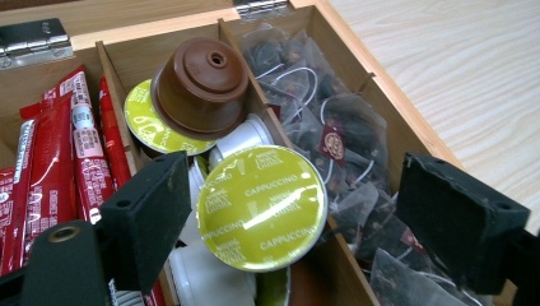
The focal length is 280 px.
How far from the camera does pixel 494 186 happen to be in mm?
228

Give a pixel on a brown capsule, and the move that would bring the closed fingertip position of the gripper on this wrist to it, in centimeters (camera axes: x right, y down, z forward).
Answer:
(200,87), offset (-4.2, -3.8, 1.6)

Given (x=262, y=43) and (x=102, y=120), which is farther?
(x=262, y=43)

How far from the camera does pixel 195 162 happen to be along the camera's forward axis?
5.85 inches

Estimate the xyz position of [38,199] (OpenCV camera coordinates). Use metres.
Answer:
(-0.087, 0.017, 0.104)

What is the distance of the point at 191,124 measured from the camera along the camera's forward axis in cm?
14.4

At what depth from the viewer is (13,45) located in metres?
0.15

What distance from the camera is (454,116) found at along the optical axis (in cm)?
26.0

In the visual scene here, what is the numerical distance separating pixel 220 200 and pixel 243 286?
0.04 metres

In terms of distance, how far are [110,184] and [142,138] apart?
2.7cm

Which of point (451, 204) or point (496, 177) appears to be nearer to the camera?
point (451, 204)

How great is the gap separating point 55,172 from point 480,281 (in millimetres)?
147

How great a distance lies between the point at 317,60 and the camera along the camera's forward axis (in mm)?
178

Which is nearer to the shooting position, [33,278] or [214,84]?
[33,278]

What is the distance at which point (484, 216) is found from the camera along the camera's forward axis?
0.06 metres

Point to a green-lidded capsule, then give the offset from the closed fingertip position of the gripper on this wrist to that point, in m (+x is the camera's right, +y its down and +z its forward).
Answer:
(262, 207), offset (-0.012, 0.014, -0.004)

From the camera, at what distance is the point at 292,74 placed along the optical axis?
17.4cm

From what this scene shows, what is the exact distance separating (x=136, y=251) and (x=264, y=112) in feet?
0.33

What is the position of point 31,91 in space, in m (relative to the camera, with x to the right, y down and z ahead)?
(-0.136, -0.035, 0.156)
